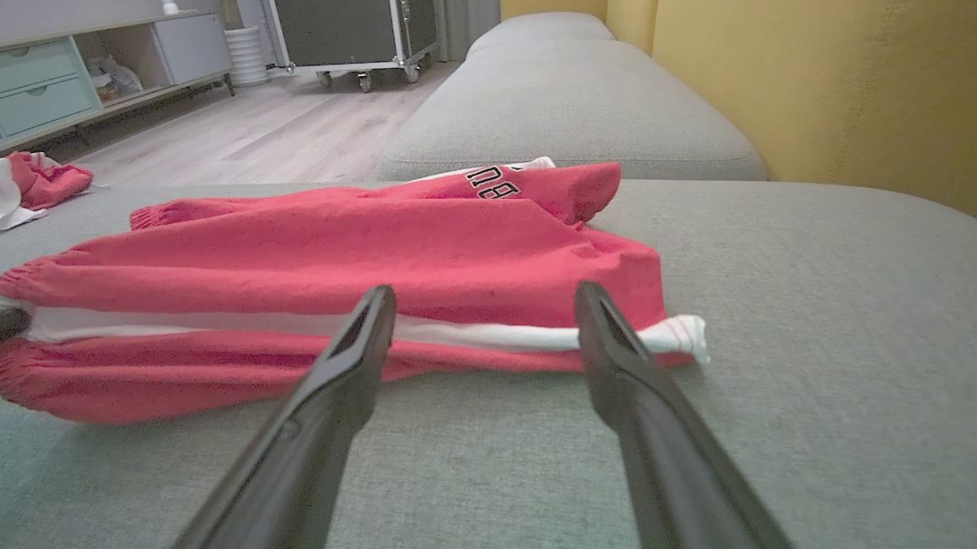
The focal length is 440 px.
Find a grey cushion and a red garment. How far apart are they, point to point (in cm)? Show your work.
Grey cushion: at (800, 335), depth: about 22.6 cm
Red garment: at (335, 254), depth: about 22.2 cm
Difference in the image plane: about 24.2 cm
Depth difference = 22.6 - 22.2 = 0.4 cm
Straight-line distance = sqrt(difference in the image plane^2 + depth difference^2) = sqrt(24.2^2 + 0.4^2) = 24.2 cm
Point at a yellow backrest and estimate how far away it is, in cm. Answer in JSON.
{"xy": [844, 39], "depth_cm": 48.2}
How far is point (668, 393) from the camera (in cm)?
7.1
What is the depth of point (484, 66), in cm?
106.8
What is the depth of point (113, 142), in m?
2.093
